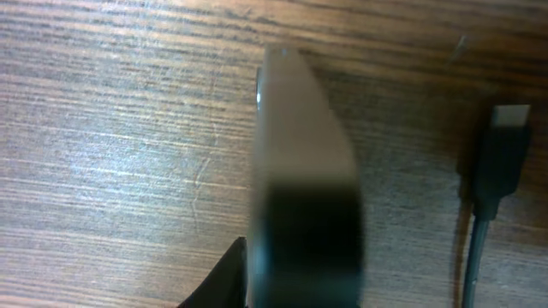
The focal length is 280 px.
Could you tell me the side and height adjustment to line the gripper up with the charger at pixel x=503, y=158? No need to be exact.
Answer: right by 0.07 m; up by 0.03 m
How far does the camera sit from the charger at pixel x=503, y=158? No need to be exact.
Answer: ~0.09 m
